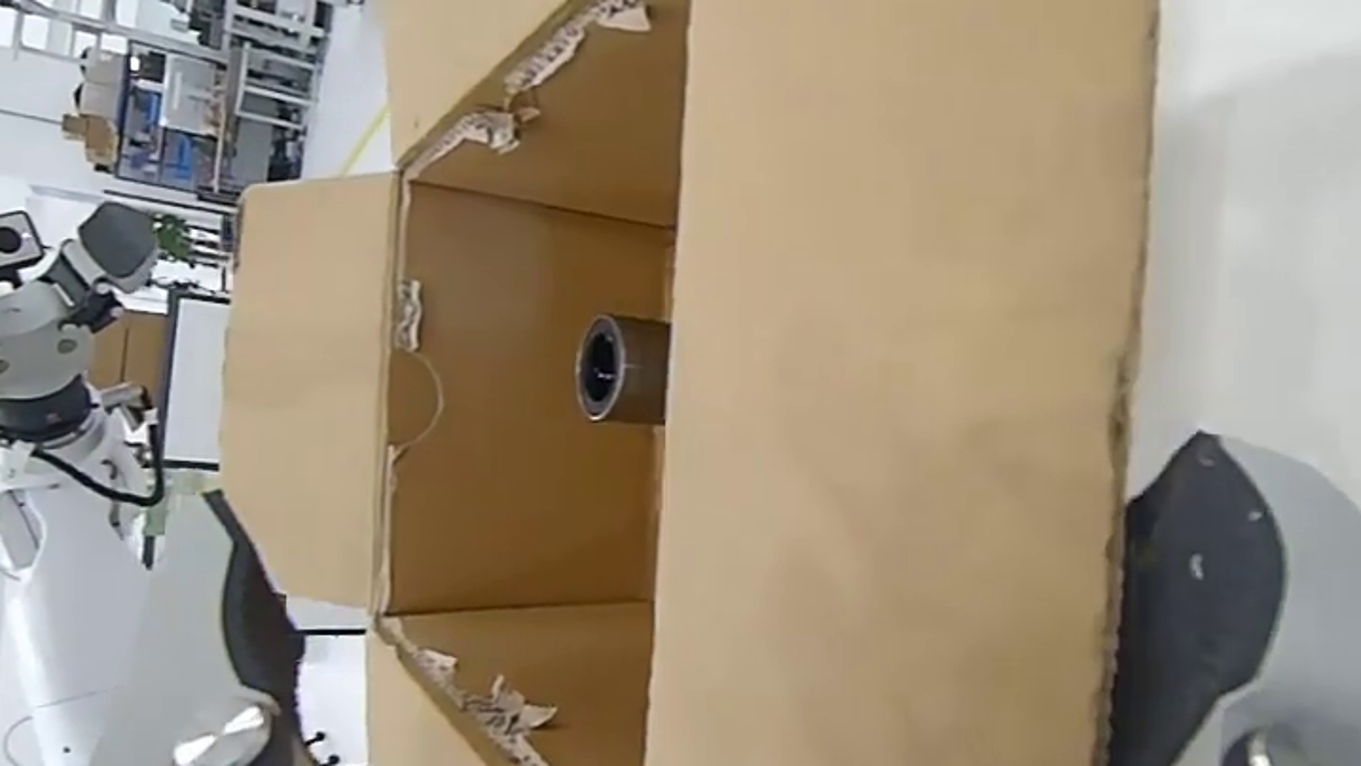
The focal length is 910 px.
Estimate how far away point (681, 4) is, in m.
0.243
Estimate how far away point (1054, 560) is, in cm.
10.3
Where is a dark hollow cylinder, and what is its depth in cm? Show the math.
Location: (624, 357)
Edges: (619, 424), (625, 320)
Span in pixels = √((625 − 619)² + (424 − 320)²) = 104 px
Physical span ≈ 4.8 cm
Distance from the camera = focal length × physical span ÷ span in pixels = 910 × 4.8 ÷ 104 = 42.0 cm
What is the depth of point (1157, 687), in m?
0.088
